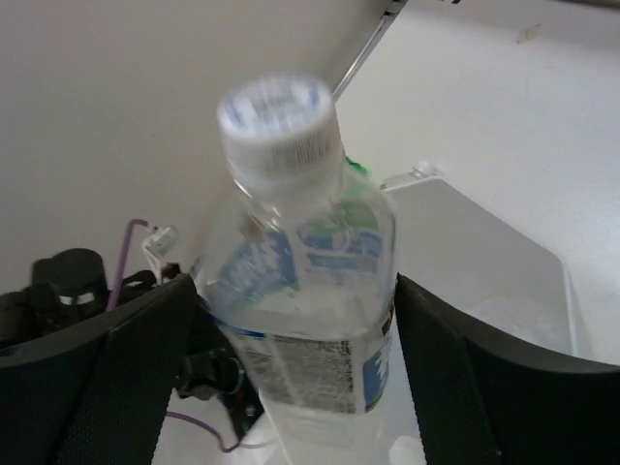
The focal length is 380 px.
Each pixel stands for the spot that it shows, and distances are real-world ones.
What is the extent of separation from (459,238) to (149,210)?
0.73 m

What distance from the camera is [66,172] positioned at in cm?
68.4

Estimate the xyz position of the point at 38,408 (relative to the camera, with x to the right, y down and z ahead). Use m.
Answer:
(-0.047, 0.030, 0.065)

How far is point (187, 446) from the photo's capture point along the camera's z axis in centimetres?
78.6

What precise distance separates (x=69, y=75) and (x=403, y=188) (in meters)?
0.61

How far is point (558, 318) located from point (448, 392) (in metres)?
0.12

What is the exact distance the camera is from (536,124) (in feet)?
1.59

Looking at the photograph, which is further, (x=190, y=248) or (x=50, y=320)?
(x=190, y=248)

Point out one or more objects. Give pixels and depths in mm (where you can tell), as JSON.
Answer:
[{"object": "bottle", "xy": [299, 290]}, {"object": "bin", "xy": [503, 272], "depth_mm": 208}]

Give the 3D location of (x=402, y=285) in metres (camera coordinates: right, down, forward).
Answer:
(0.034, 0.017, 0.139)

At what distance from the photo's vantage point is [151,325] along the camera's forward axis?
0.11 m

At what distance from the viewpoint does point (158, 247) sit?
0.48 metres

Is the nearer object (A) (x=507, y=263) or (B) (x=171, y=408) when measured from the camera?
(A) (x=507, y=263)

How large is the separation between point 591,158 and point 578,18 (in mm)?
197

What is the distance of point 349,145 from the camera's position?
0.71 meters

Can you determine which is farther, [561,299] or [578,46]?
[578,46]

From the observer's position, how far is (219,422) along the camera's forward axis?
2.423ft

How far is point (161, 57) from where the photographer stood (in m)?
0.65
